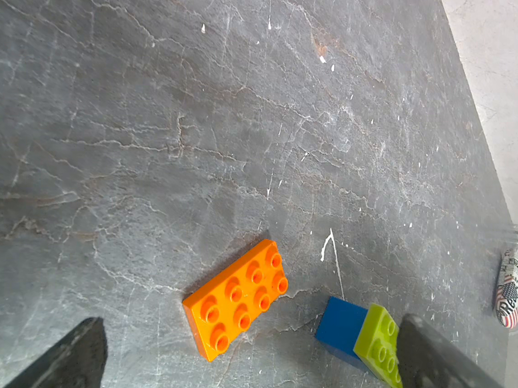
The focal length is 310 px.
Query: For an arm entering from the right edge of the camera's view, which of the orange oblong brick at (x=229, y=302) or the blue brick at (x=341, y=323) is first in line?
Result: the blue brick
Query: If this camera image were flipped horizontally twice, which side of the orange oblong brick at (x=229, y=302) would the blue brick at (x=341, y=323) be on: left or right?
Result: right
